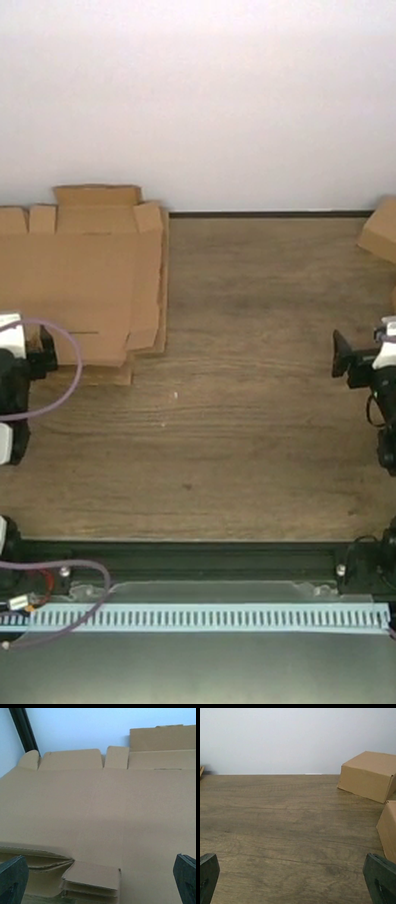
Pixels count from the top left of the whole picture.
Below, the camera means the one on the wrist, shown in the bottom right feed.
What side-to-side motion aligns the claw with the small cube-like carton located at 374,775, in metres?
0.160 metres right.
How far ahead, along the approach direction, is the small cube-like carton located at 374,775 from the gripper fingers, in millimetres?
228 millimetres.
